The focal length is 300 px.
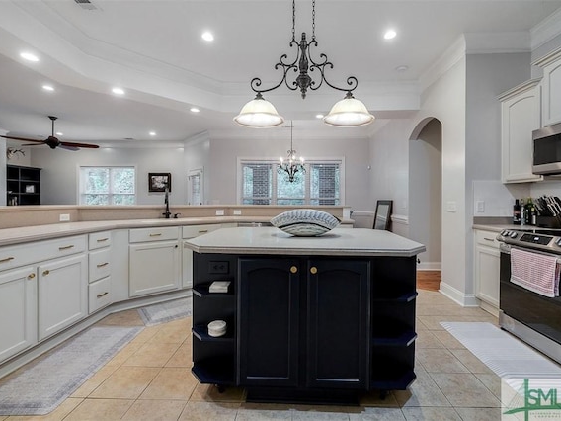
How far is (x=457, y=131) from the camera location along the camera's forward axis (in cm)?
339

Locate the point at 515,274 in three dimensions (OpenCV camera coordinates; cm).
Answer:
(194, 53, 245)

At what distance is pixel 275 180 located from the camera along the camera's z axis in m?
7.22

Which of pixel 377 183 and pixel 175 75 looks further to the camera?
pixel 377 183

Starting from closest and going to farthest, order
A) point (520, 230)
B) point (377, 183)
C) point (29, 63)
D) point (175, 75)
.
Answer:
point (520, 230)
point (29, 63)
point (175, 75)
point (377, 183)

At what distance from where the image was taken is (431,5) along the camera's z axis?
2.73 meters

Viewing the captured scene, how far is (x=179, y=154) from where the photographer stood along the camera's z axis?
8.35m

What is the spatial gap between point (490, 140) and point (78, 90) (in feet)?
17.9

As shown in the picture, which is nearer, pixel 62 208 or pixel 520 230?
pixel 520 230

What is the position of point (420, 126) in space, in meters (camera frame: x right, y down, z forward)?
(2.15, -1.28, 4.57)

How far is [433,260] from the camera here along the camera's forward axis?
204 inches

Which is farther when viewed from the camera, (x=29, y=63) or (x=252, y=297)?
(x=29, y=63)

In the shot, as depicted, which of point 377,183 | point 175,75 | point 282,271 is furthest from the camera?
point 377,183

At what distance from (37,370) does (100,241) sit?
3.84ft

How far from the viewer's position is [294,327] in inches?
65.8

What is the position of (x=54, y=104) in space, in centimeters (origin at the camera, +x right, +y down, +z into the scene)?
(-380, -179, 514)

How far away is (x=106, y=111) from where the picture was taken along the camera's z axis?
18.0ft

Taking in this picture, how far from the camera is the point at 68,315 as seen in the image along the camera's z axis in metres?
2.56

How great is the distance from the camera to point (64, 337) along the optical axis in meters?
2.59

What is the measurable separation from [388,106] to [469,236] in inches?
87.4

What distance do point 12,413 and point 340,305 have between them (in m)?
1.93

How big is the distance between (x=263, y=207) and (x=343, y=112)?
278cm

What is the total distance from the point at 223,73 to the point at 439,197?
3971 mm
